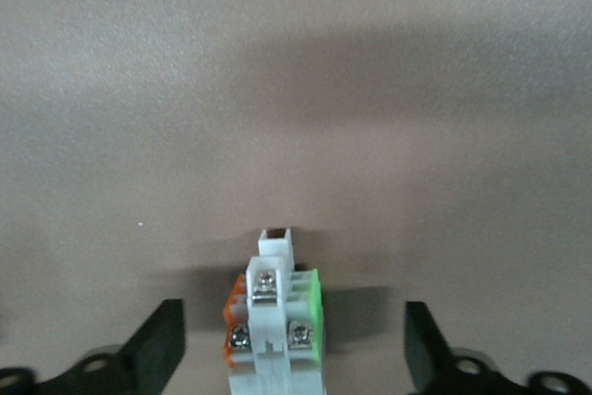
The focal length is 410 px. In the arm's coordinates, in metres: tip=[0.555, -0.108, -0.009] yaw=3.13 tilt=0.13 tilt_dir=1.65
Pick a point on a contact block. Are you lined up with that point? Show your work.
Contact block: pixel (275, 331)
Where the gripper would land: (294, 326)
Error right in the image ≈ -0.003 m
Error up in the image ≈ 0.022 m
Image right, in the arm's axes = (cos(yaw), sin(yaw)) = (cos(3.13), sin(3.13)) = (-1.000, 0.012)
Image up, in the arm's axes = (-sin(yaw), cos(yaw)) = (-0.012, -1.000)
Move = error right × image right + error up × image up = -0.003 × (-1.000, 0.012) + 0.022 × (-0.012, -1.000) = (0.003, -0.022) m
Target = tip + move = (0.555, -0.108) + (0.003, -0.022) = (0.558, -0.130) m
Distance to move = √(0.003² + (-0.022)²) = 0.022 m
Lined up (within 0.02 m)? 0.022 ≥ 0.02, so no
